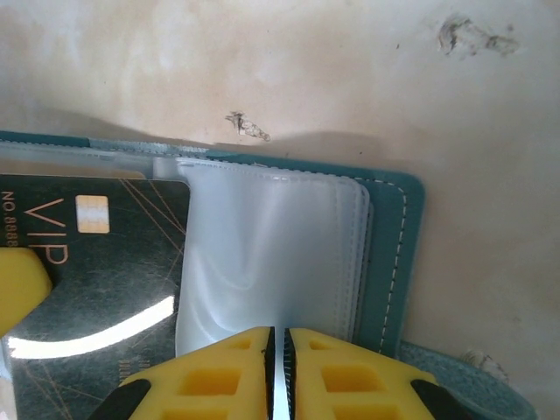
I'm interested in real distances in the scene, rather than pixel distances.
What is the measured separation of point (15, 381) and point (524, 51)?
0.539 ft

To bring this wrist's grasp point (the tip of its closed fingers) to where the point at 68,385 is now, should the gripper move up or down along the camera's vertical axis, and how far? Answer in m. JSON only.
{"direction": "down", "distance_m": 0.021}

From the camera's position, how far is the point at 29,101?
13.0 centimetres

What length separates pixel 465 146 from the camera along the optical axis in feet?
0.23

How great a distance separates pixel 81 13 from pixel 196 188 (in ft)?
0.23

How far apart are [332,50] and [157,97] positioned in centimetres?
5.5

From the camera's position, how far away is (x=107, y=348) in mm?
108

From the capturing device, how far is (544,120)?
2.53 inches

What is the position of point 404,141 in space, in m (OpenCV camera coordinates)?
(0.027, -0.016, 0.076)

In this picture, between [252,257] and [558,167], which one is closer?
[558,167]

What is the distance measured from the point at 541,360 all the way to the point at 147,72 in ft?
0.41

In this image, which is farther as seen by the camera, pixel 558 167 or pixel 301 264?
pixel 301 264

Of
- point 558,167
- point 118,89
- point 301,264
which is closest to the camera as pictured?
point 558,167

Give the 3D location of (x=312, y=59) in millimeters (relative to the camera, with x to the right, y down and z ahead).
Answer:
(8, -36, 81)

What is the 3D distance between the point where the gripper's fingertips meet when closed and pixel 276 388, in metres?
0.02

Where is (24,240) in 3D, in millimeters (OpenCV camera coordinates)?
(-73, 8, 97)

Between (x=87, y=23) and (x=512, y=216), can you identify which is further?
(x=87, y=23)

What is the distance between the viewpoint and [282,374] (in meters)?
0.10

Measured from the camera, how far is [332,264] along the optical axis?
0.284 feet

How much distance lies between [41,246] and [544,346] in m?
0.13

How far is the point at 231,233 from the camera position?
9.3 cm

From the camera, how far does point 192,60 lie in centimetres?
9.5

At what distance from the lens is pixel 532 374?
0.07m

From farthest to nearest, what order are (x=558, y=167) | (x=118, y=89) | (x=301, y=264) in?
(x=118, y=89) > (x=301, y=264) > (x=558, y=167)

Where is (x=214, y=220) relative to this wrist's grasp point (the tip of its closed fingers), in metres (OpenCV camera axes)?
(-0.018, -0.034, 0.001)

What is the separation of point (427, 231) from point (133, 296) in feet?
0.27

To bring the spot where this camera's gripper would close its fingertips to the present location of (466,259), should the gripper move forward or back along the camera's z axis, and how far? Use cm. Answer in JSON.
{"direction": "back", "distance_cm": 1.8}
